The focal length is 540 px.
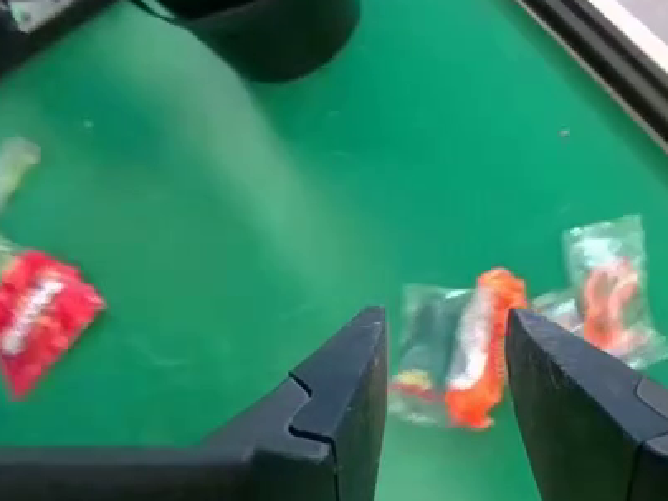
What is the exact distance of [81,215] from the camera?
0.415 metres

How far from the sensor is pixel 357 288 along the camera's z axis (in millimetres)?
311

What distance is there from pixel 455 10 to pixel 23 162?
34.9 centimetres

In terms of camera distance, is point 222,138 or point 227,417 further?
point 222,138

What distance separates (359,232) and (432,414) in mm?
116

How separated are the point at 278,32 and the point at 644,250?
0.247 m

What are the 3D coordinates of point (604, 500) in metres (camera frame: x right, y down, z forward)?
(0.034, 0.031, 0.063)

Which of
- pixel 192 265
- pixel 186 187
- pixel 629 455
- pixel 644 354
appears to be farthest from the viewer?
pixel 186 187

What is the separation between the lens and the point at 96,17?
499mm

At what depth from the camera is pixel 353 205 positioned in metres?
0.333

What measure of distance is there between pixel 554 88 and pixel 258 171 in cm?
19.7

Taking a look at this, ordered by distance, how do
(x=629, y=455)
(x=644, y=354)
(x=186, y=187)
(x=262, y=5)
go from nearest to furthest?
(x=629, y=455) → (x=644, y=354) → (x=262, y=5) → (x=186, y=187)

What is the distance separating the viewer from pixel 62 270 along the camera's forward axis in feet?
1.277

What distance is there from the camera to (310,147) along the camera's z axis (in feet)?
1.185

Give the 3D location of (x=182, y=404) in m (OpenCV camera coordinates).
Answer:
(-0.086, 0.089, 0.328)

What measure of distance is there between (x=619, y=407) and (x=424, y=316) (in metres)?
0.224

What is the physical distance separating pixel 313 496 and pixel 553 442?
0.148 ft

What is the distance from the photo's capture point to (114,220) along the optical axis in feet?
1.318

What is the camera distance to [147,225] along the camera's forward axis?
0.388m

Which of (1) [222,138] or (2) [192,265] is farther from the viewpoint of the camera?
(1) [222,138]

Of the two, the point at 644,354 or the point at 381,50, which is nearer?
the point at 644,354

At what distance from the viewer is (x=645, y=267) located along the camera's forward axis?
0.253m

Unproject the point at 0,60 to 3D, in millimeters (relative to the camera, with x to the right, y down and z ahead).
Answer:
(-282, -163, 501)
